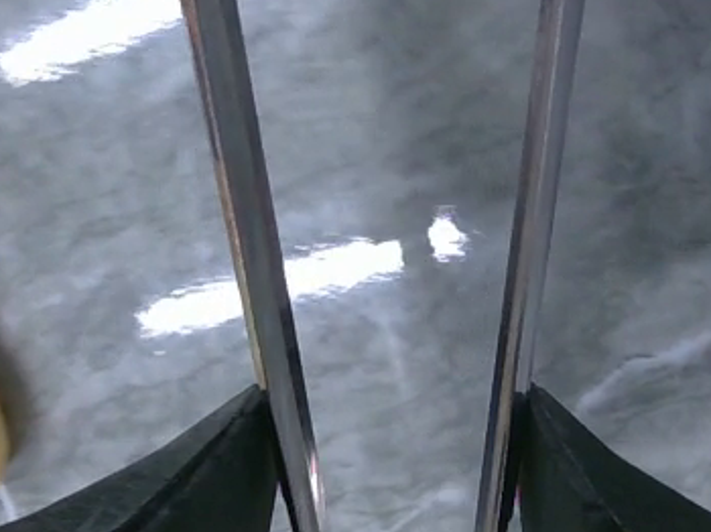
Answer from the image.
1. How far into the scene is point column 356, row 530, counting from the camera in m?
0.219 m
2. I need the actual distance from point column 92, row 122 to point column 324, row 461, not the on-screen one. Give it in m.
0.101 m
3. What's the distance to point column 279, row 522 from the camera position in m?
0.225 m
4. Say the depth of point column 324, row 461. Give it in m.
0.210 m
5. depth of point column 332, row 153
Give it in m.
0.171 m
6. In this picture, how far from the camera is point column 389, row 526 in m?
0.216 m
